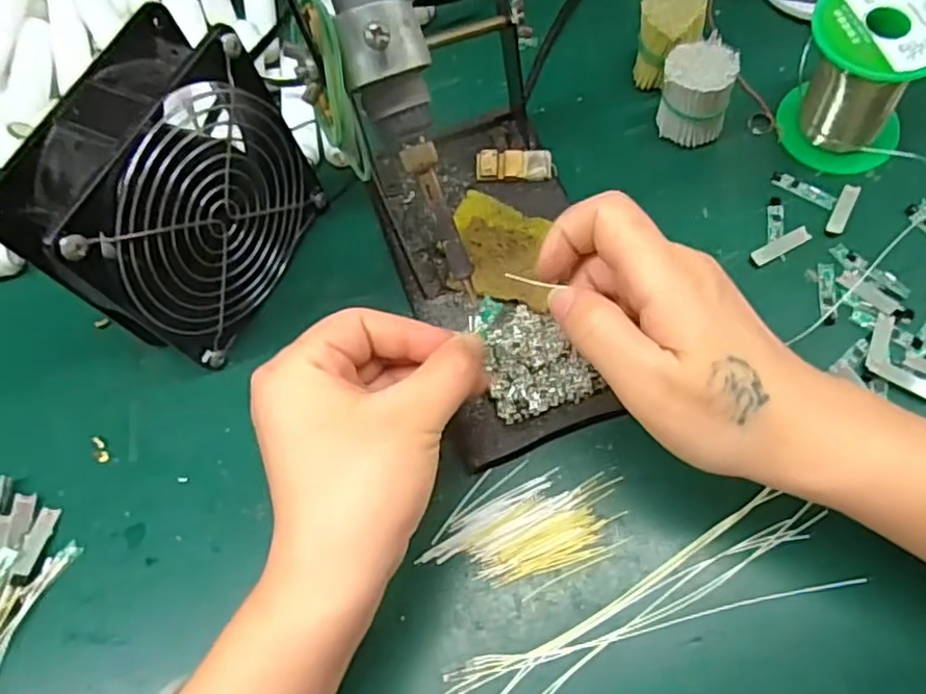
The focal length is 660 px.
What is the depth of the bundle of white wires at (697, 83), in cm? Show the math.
Edges: (714, 32), (679, 146)
Real span ~ 6.6 cm
Apparent span = sqrt((714 - 679)**2 + (146 - 32)**2) = 119 px
Depth = focal length * real span / apparent span = 660 * 6.6 / 119 = 36.6 cm
